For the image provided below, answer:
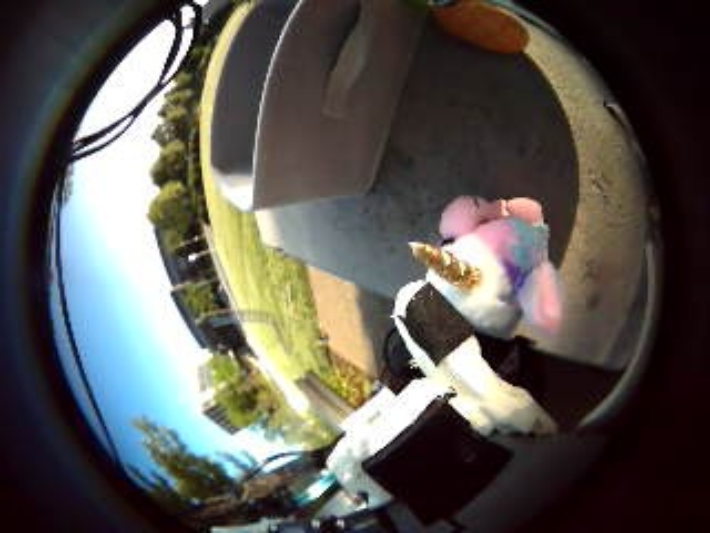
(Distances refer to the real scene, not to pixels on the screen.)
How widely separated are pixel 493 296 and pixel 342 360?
84.19 inches

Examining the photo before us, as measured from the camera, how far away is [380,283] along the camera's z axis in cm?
29.3

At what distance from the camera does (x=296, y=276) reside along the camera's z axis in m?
1.723

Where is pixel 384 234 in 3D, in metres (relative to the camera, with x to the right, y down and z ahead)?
(0.045, -0.043, 0.246)

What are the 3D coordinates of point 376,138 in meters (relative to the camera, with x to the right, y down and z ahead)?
(0.025, -0.146, 0.169)

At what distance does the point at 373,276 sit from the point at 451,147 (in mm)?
224

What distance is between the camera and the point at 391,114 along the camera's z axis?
15.7cm

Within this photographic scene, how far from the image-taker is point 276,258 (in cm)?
194.6

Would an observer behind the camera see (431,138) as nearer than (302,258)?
Yes

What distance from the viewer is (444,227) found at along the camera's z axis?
10.3cm

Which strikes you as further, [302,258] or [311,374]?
[302,258]

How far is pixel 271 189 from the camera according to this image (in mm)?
119

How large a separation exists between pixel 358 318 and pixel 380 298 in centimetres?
35.4

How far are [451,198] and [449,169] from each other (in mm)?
32

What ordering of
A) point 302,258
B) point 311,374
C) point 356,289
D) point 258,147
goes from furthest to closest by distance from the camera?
point 356,289
point 302,258
point 311,374
point 258,147

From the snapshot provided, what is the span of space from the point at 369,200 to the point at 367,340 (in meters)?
1.360

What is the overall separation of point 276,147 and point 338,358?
2.211 m

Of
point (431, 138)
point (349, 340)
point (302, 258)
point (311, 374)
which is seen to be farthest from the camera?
point (349, 340)

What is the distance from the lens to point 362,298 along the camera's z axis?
1187 mm

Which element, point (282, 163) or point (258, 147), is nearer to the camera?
point (258, 147)

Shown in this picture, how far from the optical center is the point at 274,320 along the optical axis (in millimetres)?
1902

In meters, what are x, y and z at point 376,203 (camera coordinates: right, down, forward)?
(0.031, -0.086, 0.233)

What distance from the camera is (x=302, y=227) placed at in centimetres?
38.1
